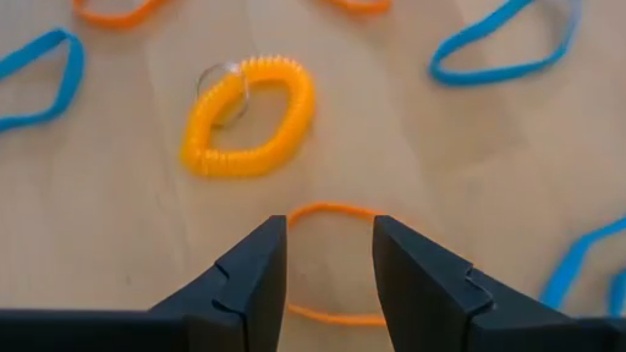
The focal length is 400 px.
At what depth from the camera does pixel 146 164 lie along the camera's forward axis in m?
0.155

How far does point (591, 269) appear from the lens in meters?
0.152

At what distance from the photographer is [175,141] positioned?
0.159m

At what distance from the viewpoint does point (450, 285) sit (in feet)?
0.224

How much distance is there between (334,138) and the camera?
0.532ft

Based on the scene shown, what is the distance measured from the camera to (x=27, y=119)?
0.511 ft

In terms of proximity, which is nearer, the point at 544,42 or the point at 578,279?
the point at 578,279

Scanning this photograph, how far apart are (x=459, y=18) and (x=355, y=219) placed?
106mm

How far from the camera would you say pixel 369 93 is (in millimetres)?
169

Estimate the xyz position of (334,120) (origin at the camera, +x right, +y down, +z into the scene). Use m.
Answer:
(0.009, -0.023, 0.165)

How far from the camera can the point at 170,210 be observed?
151 mm

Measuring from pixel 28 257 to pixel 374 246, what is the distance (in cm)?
13.0

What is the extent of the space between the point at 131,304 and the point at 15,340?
0.118 m

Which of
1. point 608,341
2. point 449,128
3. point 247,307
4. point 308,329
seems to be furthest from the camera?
point 449,128

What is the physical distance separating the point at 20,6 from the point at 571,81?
0.825ft

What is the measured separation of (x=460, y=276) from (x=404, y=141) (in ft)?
0.322

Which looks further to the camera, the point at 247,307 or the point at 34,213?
the point at 34,213

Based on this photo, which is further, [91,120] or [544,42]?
[544,42]

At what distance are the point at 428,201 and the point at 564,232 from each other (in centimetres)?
5.2

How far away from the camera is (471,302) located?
0.207 ft

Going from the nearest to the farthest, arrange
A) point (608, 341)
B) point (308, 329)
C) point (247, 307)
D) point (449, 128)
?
point (608, 341) → point (247, 307) → point (308, 329) → point (449, 128)

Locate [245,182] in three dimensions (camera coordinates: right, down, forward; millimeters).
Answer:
(-27, 3, 155)

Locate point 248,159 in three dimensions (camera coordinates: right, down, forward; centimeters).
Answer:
(-2.5, -0.6, 15.2)
